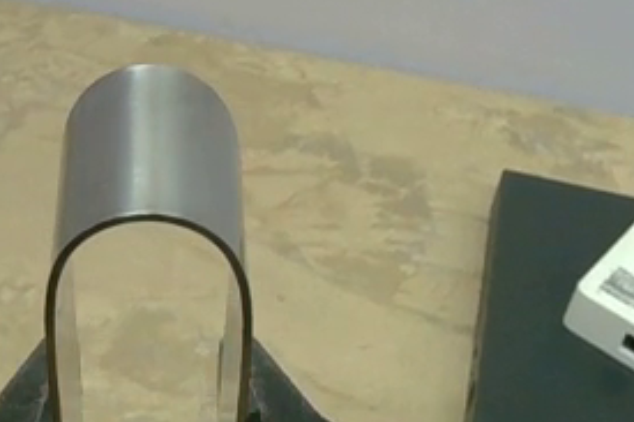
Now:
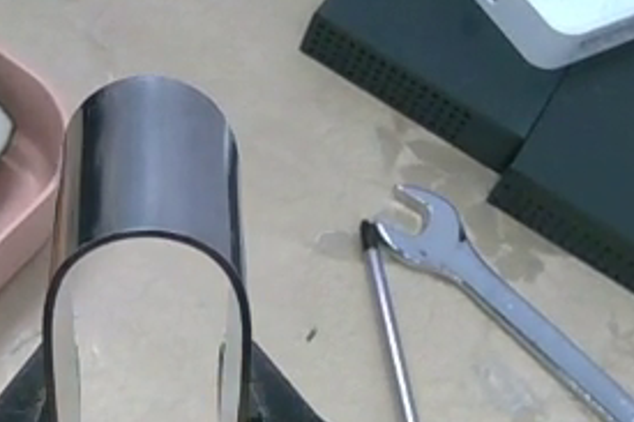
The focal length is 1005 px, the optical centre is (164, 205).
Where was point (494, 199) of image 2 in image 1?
out of view
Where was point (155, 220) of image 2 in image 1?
moved
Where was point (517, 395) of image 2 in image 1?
out of view
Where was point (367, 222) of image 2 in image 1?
out of view
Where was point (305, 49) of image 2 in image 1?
out of view
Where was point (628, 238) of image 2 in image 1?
out of view
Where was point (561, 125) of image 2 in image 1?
out of view
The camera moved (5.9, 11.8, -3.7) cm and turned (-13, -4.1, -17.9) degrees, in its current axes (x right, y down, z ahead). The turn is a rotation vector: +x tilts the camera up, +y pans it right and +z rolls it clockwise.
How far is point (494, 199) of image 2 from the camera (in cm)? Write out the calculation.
In image 1: out of view, so can't triangulate
Depth ~ 40.6 cm
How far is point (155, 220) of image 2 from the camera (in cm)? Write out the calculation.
In image 1: it moved, so can't triangulate
Depth ~ 10.8 cm
